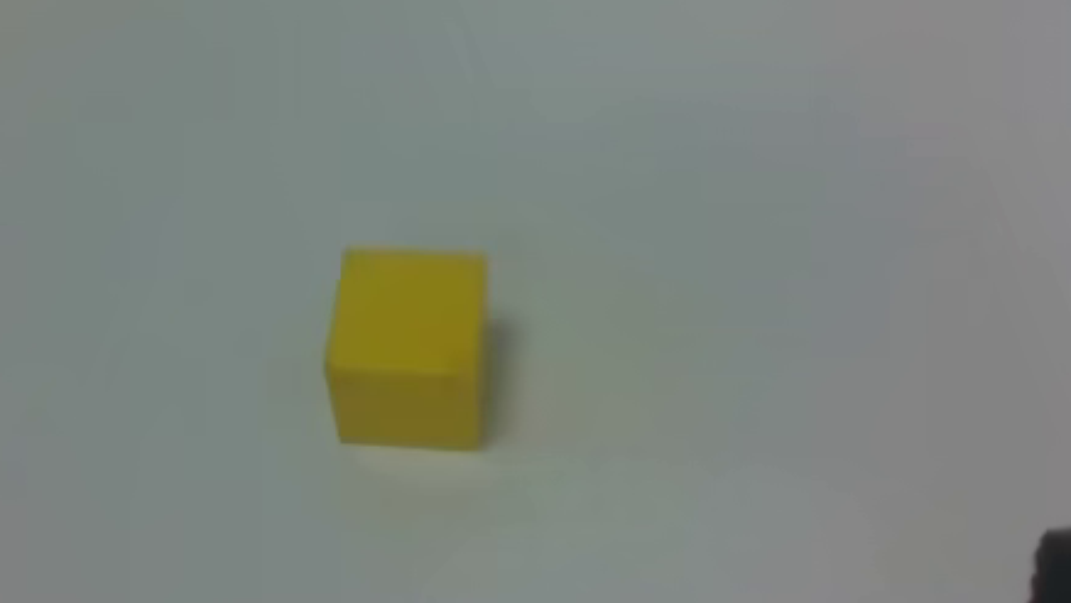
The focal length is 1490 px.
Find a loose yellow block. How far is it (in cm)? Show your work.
Location: (408, 351)
Edge pixels: (404, 448), (413, 252)
Apparent size = √((413 - 404)² + (448 - 252)²) = 196 px
Physical size ≈ 5.4 cm
Distance = focal length · physical size / apparent size = 1490 · 5.4 / 196 = 41.1 cm
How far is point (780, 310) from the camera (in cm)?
42.8
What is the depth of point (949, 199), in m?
0.45
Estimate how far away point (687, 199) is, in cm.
45.7
